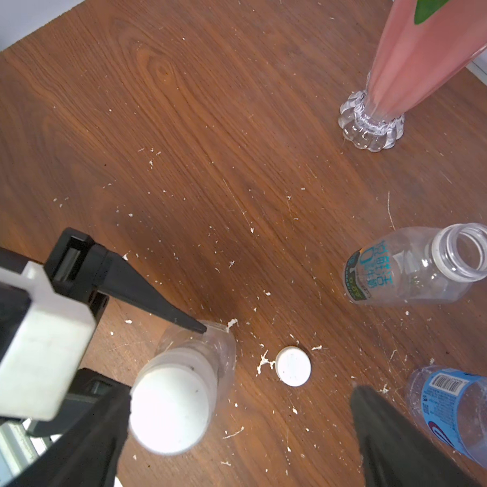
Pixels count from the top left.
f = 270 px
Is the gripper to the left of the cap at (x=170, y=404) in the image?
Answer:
nope
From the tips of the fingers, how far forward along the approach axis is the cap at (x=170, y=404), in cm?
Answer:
Around 2.2 centimetres forward.
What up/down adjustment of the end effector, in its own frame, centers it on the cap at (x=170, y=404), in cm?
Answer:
Shift 3.4 centimetres down.
